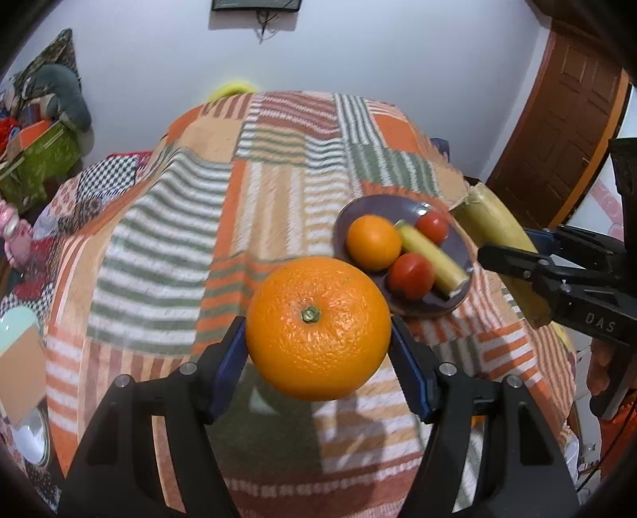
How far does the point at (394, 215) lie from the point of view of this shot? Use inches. Approximately 13.0 in.
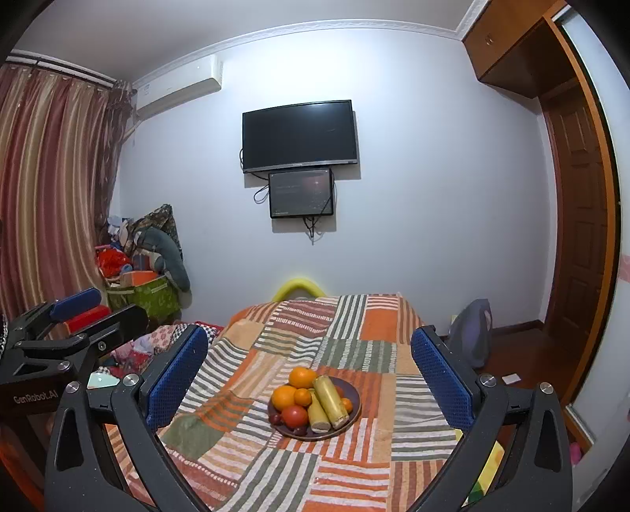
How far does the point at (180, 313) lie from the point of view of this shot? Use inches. Approximately 70.8 in.
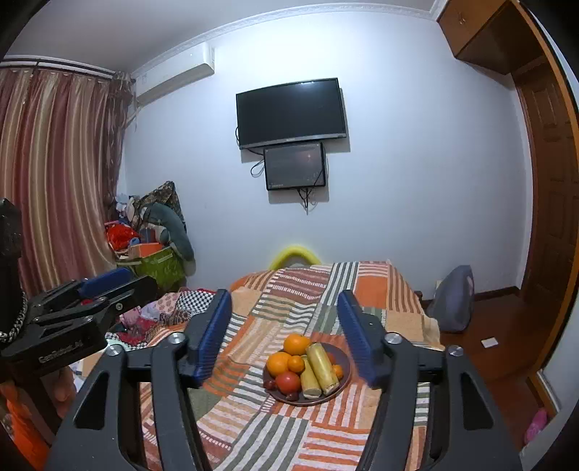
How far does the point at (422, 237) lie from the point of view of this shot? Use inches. Approximately 52.8 in.
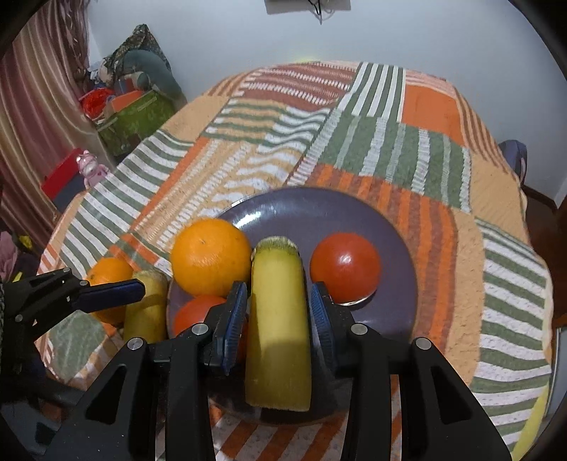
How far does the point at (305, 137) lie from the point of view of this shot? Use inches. Approximately 10.1 in.
